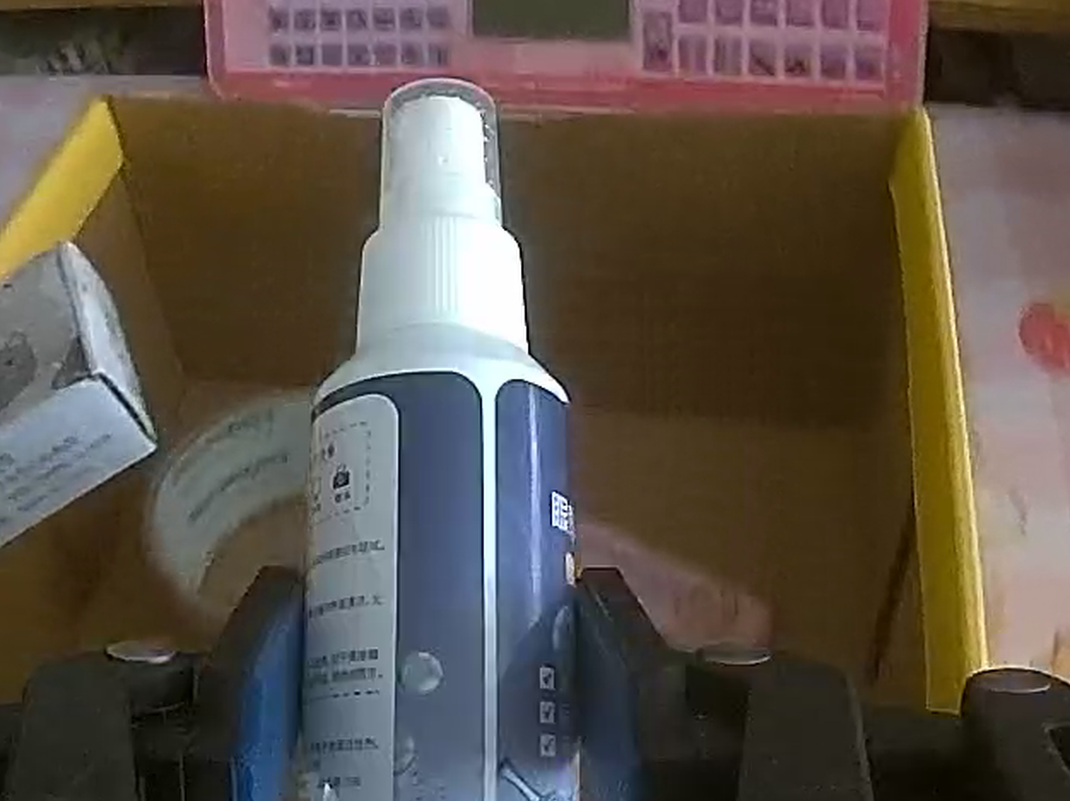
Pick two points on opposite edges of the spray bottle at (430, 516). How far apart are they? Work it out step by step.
Actual span ≈ 2.9 cm
Edges: (308, 516), (573, 516)
Span in the image = 573 - 308 = 265 px
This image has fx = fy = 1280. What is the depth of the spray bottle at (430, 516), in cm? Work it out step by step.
Distance from the camera = focal length * actual span / span in the image = 1280 * 2.9 / 265 = 14.0 cm
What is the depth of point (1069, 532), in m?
0.353
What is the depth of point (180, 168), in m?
0.385
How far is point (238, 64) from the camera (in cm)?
58.0
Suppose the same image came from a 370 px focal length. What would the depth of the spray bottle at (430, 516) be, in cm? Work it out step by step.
Distance from the camera = focal length * actual span / span in the image = 370 * 2.9 / 265 = 4.0 cm
